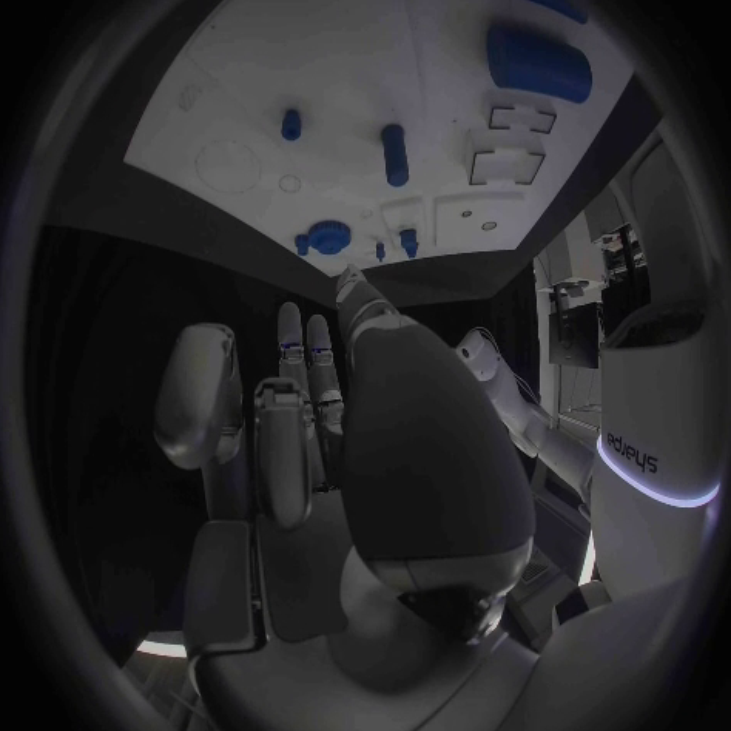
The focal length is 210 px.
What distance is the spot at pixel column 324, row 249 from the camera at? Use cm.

It's about 26.6 cm away.

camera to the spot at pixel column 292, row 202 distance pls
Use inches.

It's roughly 7.7 in from the lens.

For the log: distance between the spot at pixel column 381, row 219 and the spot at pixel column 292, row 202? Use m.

Approximately 0.114 m.

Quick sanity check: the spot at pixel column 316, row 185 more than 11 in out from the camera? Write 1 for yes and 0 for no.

0

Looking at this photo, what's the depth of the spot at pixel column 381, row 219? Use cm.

I'd estimate 24.4 cm.

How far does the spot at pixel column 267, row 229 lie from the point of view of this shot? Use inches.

9.1 in, roughly.

